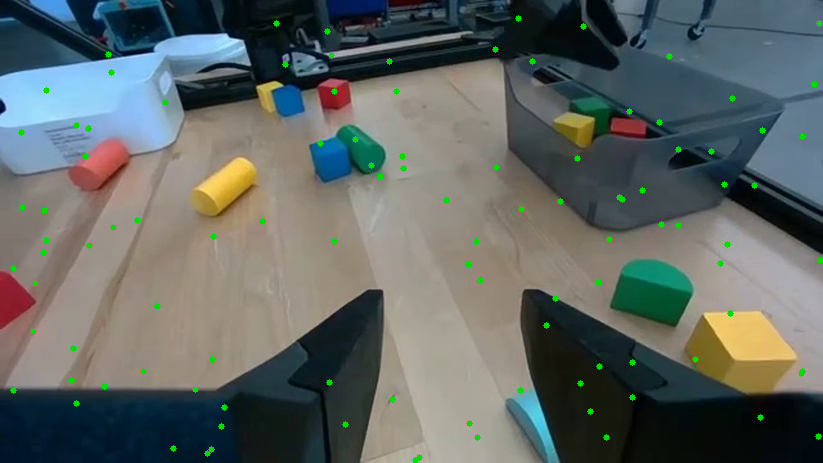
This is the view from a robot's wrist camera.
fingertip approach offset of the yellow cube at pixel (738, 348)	0.08 metres
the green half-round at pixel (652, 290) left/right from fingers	Right 0.13 metres
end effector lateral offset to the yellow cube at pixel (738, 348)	Right 0.15 metres
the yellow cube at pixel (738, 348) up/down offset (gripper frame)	Down 0.07 metres
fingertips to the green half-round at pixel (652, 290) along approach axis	0.12 metres
